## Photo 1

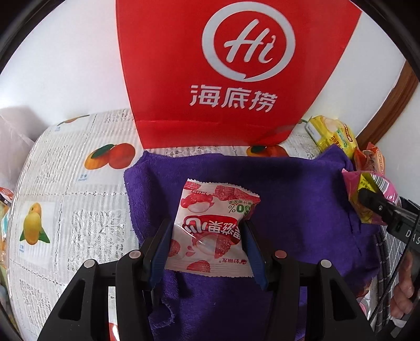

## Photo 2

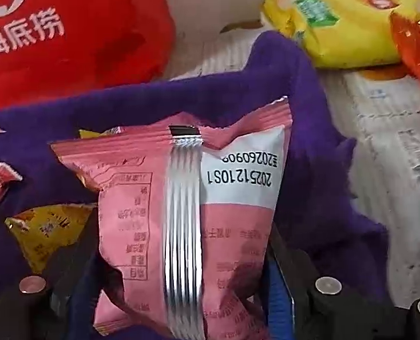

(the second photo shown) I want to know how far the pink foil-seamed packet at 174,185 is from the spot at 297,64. Approximately 0.159 m
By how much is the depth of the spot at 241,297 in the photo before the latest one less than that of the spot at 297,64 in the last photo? 0.089 m
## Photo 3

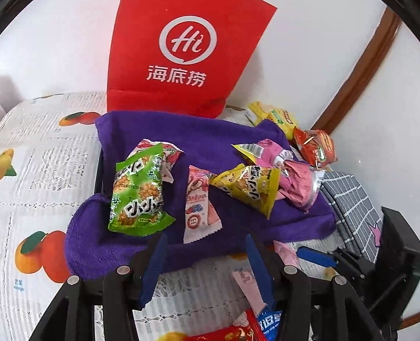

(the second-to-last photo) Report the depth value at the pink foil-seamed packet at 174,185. Approximately 0.092 m
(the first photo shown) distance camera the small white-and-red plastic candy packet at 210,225 Approximately 0.108 m
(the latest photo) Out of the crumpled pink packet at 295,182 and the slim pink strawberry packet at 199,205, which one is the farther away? The crumpled pink packet
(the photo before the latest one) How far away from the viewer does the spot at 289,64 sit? Approximately 0.223 m
